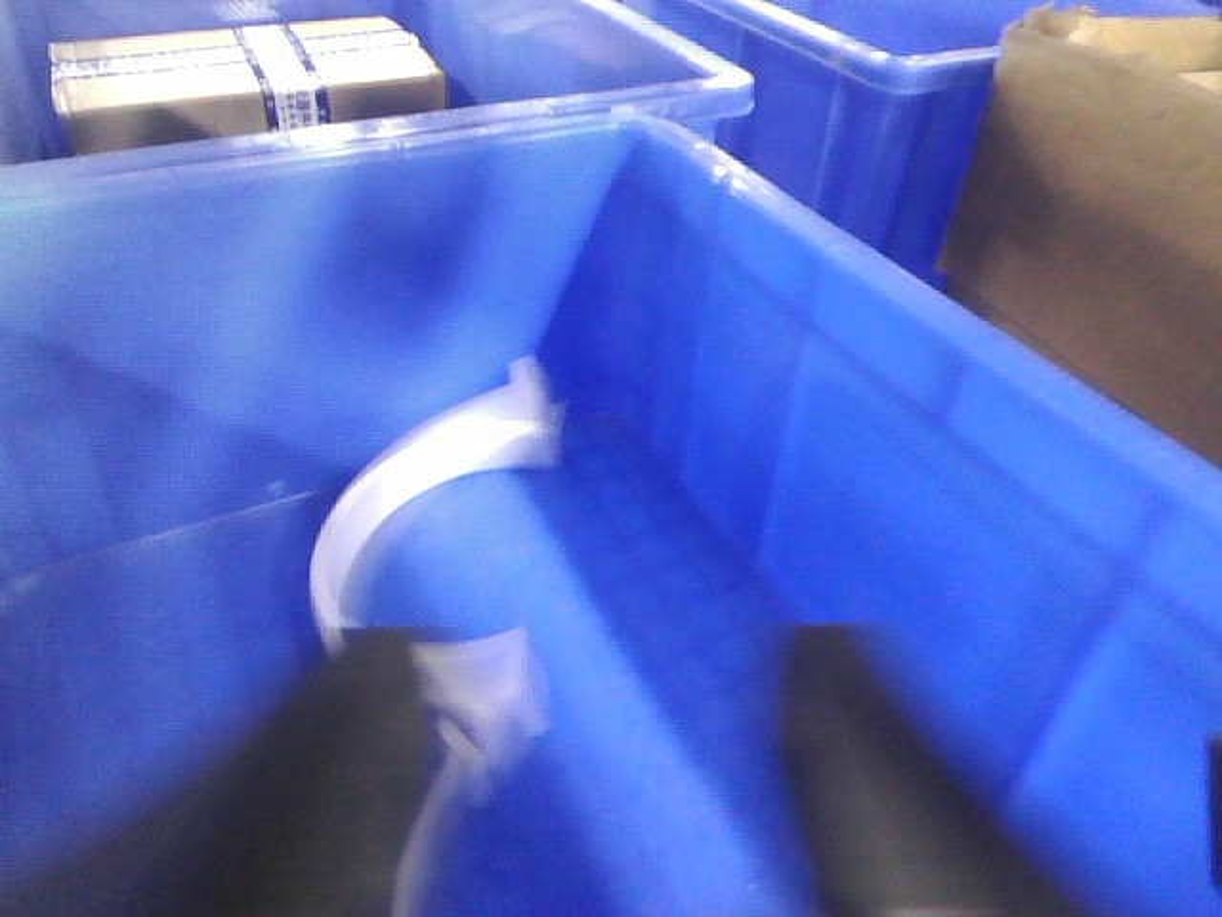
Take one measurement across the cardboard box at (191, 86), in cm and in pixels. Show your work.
Real span: about 25.8 cm
Endpoints: (54, 99), (437, 65)
Span in pixels = sqrt((437 - 54)^2 + (99 - 65)^2) = 385 px
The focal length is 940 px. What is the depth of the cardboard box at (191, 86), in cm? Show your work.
Depth = focal length * real span / span in pixels = 940 * 25.8 / 385 = 63.0 cm
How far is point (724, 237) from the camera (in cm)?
38.0
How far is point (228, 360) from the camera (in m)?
0.389
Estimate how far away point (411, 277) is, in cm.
40.9
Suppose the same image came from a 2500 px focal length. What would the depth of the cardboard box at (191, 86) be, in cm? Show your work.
Depth = focal length * real span / span in pixels = 2500 * 25.8 / 385 = 167.5 cm
